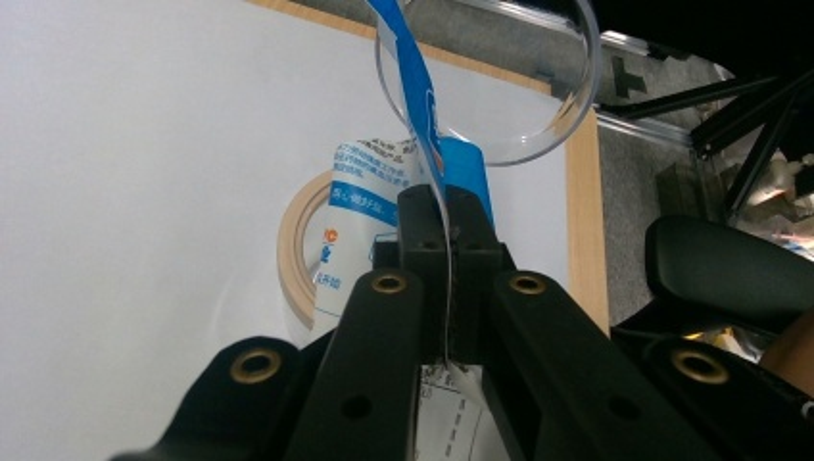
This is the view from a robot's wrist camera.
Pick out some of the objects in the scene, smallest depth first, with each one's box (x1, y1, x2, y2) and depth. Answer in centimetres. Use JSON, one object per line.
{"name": "beige tape roll", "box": [276, 171, 332, 328], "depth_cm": 15.3}
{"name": "black chair", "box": [616, 215, 814, 338], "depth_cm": 37.2}
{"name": "black chair", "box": [591, 0, 814, 219], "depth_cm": 124.6}

